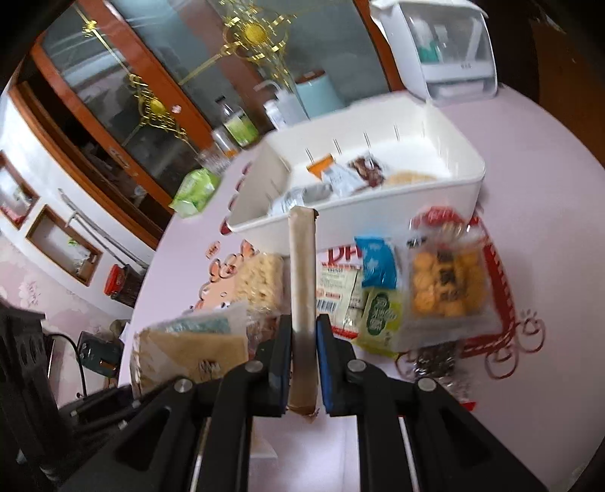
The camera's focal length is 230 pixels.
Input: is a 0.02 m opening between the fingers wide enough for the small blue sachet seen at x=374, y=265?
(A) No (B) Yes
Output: (A) No
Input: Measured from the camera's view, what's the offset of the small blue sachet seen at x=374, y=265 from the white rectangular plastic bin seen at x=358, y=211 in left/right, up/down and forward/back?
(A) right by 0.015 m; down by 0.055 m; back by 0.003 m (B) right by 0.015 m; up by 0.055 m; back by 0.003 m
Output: (A) right by 0.015 m; down by 0.055 m; back by 0.003 m
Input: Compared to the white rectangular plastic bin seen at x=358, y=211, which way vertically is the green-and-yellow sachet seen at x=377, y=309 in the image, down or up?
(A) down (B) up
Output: (A) down
